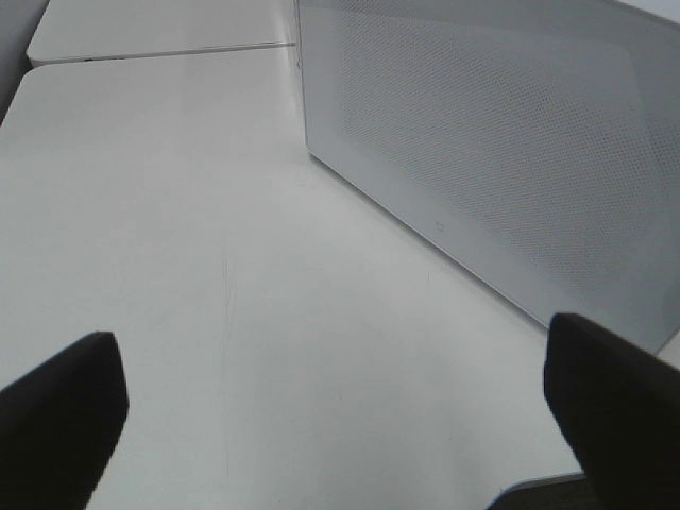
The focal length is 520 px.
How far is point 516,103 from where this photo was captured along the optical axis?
30.6cm

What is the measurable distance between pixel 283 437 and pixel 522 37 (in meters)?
0.281

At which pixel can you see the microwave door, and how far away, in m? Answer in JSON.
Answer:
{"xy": [510, 158], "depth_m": 0.331}

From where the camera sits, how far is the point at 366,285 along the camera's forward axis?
42.5 cm

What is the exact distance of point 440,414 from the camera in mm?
353

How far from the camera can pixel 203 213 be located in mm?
487

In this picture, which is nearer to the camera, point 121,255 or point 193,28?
point 121,255

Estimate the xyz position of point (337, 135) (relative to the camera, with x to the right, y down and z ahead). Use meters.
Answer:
(-0.001, -0.088, 0.480)

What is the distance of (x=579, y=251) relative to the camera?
0.325 m

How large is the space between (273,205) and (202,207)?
0.219 ft

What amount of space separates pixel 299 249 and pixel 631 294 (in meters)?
0.252

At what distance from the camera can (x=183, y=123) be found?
0.580m

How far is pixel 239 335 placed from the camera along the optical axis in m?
0.398

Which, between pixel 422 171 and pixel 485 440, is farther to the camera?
pixel 422 171

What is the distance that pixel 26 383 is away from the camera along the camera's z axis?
0.093 metres

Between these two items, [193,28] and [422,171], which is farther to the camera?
[193,28]

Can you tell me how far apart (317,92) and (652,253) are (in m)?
0.296

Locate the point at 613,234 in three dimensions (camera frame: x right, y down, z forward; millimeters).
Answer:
(156, 1, 299)
